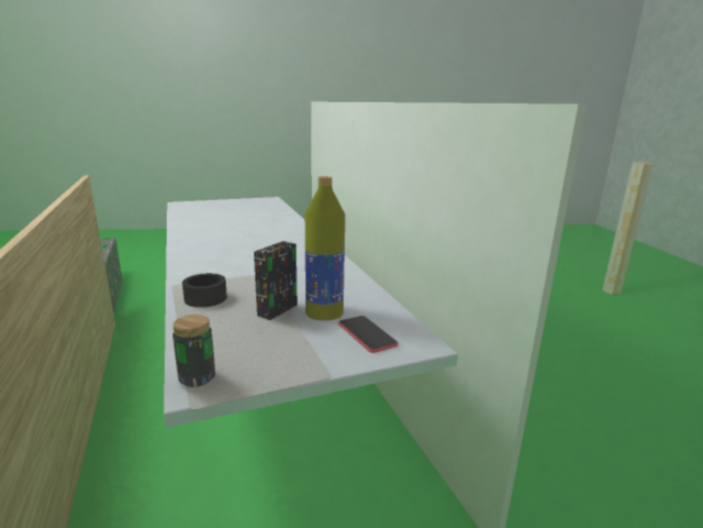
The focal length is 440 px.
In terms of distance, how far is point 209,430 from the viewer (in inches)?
59.17

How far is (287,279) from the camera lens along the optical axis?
99.6 cm

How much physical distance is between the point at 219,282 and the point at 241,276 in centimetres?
17.0

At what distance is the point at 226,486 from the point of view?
1286 mm

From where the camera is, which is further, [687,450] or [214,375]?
[687,450]

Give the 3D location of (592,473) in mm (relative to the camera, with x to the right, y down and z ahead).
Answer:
(749, 650, 1366)

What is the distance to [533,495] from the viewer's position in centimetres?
128.3

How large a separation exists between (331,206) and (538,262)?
0.434 meters

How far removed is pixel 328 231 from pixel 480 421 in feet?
2.091

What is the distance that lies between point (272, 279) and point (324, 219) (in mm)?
177

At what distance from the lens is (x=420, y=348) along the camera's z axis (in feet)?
2.890

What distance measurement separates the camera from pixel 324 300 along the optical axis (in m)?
0.965

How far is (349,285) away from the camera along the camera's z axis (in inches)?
46.40

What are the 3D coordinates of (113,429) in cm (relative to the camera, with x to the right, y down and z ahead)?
(-80.9, 56.2, 149.7)

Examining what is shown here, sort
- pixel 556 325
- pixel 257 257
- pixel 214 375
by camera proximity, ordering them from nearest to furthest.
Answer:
1. pixel 214 375
2. pixel 257 257
3. pixel 556 325

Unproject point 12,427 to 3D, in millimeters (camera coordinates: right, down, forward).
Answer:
(-686, 330, 891)

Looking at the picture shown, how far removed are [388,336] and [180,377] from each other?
40.2 centimetres

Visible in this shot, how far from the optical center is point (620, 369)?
1927 millimetres

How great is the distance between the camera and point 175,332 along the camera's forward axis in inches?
27.98

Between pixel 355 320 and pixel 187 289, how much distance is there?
0.397m

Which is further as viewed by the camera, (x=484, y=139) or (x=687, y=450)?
(x=687, y=450)

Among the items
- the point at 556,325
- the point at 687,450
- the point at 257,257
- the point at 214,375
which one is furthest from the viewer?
the point at 556,325
